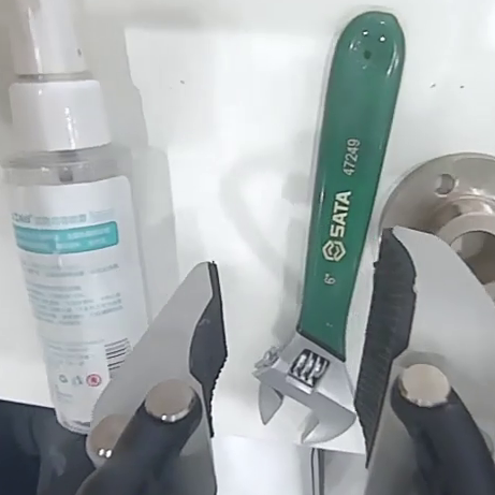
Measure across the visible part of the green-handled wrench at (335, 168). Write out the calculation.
True size ≈ 13.5 cm
Endpoints: (303, 404), (356, 16)
Size in the image = sqrt((356 - 303)^2 + (404 - 16)^2) = 392 px
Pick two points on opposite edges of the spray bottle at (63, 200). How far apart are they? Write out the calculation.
True size ≈ 3.4 cm
Endpoints: (12, 210), (131, 188)
Size in the image = sqrt((131 - 12)^2 + (210 - 188)^2) = 121 px
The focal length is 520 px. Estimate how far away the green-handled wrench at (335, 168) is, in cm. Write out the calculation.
Depth = focal length * true size / size in the image = 520 * 13.5 / 392 = 17.9 cm
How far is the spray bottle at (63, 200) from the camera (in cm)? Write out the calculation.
Depth = focal length * true size / size in the image = 520 * 3.4 / 121 = 14.6 cm
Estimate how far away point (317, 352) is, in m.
0.190
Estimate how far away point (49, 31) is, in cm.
14.0
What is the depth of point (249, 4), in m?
0.154
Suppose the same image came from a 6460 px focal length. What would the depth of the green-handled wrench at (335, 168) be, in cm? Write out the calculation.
Depth = focal length * true size / size in the image = 6460 * 13.5 / 392 = 222.5 cm
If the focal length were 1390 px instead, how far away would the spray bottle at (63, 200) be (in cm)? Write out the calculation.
Depth = focal length * true size / size in the image = 1390 * 3.4 / 121 = 39.1 cm
